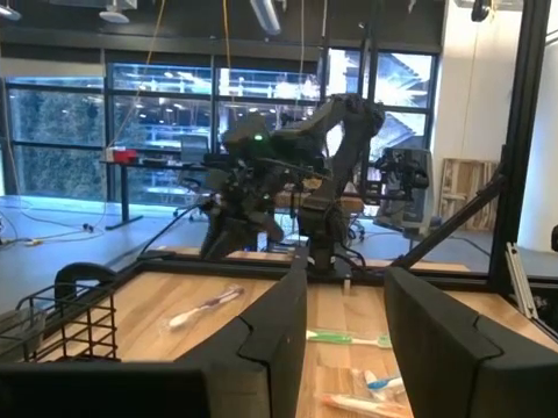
Operator: In the actual world, point [26, 223] is how far from point [184, 99]? A rough figure will do. Tell me briefly.
Robot: Best guess: 2.1 metres.
Operator: By how much does the camera's distance to point [184, 99] exceed its distance to point [394, 262]? A rough figure will do. Answer in a sentence.
Robot: Depth difference is 3.5 metres.
Operator: Point [324, 347] is how far from the camera? A rough figure will do. Answer in a sentence.
Robot: Its depth is about 0.5 metres.
Operator: Of point [350, 115] and point [470, 83], which one is farther from the camera? Answer in a sentence.
Robot: That's point [470, 83].
Operator: How far off is point [26, 223] from whoever took this picture? A rough figure will do. Answer in a sentence.
Robot: It's 4.1 metres away.
Operator: How far is point [421, 29] from point [470, 83]? A rough figure will do. Tell me briefly.
Robot: approx 0.8 metres
Operator: Tell me the distance from the viewpoint to point [421, 29]. A rough figure will do. Tell me briefly.
Robot: Maybe 4.1 metres.
